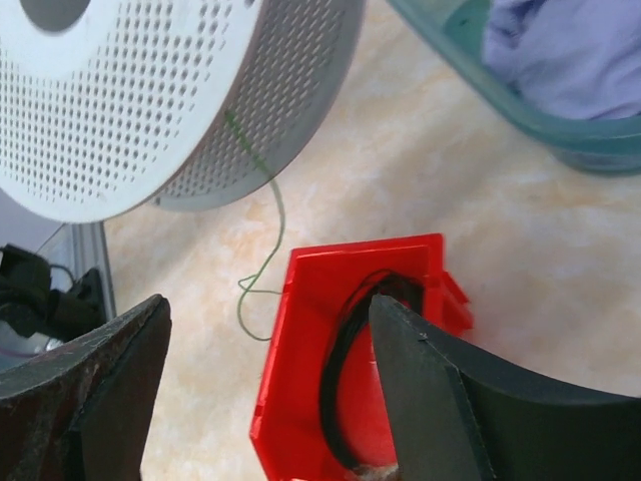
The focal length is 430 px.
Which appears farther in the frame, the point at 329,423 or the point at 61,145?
the point at 329,423

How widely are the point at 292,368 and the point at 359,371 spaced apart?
0.060 meters

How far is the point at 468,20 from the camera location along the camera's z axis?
1.578 feet

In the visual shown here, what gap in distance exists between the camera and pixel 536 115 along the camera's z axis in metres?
0.281

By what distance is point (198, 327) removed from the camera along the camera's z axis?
18.59 inches

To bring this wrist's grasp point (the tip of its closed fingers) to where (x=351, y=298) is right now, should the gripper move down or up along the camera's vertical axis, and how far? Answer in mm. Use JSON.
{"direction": "down", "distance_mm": 25}

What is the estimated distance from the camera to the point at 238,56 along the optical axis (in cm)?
12.1

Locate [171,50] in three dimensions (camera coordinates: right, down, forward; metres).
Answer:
(-0.046, -0.059, 0.131)

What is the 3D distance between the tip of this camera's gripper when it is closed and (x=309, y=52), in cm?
10.3

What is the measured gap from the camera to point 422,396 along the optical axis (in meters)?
0.100

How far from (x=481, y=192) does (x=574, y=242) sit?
0.270 feet

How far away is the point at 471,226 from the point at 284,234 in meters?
0.194

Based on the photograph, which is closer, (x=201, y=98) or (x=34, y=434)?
(x=34, y=434)

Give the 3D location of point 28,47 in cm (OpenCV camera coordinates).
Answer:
(-11.7, -7.7, 16.3)

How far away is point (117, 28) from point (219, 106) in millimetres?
53

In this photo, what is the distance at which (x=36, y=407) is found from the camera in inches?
2.46

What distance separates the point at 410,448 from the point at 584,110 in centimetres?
29.6

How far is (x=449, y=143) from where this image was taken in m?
0.415

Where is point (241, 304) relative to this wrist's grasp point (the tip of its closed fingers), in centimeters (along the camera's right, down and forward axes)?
(-6.7, 4.6, 30.7)

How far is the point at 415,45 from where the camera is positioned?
50.9 cm

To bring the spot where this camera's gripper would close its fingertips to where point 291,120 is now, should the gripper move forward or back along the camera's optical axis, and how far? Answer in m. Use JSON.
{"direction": "forward", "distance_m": 0.037}

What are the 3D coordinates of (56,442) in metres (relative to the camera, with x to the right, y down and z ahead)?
(-0.044, 0.034, 0.068)

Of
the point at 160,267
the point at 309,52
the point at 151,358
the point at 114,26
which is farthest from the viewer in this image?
the point at 160,267

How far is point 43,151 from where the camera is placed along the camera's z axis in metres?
0.166

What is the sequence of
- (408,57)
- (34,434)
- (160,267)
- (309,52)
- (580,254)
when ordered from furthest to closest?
(160,267), (408,57), (580,254), (309,52), (34,434)

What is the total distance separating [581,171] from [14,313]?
58.7 centimetres
